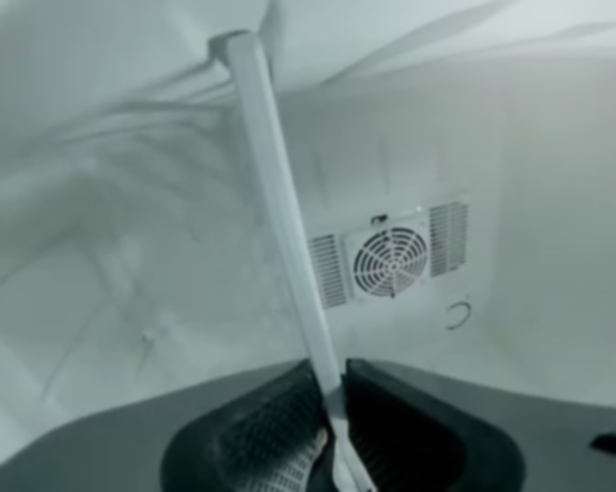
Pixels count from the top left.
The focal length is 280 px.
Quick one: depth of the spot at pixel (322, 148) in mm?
217mm
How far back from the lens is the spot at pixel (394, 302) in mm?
298mm
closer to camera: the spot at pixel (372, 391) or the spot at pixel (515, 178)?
the spot at pixel (372, 391)
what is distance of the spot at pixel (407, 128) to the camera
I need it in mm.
214mm
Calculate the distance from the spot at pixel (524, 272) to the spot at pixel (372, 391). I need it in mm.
270mm
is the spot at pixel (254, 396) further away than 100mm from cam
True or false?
false
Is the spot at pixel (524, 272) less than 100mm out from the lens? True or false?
false
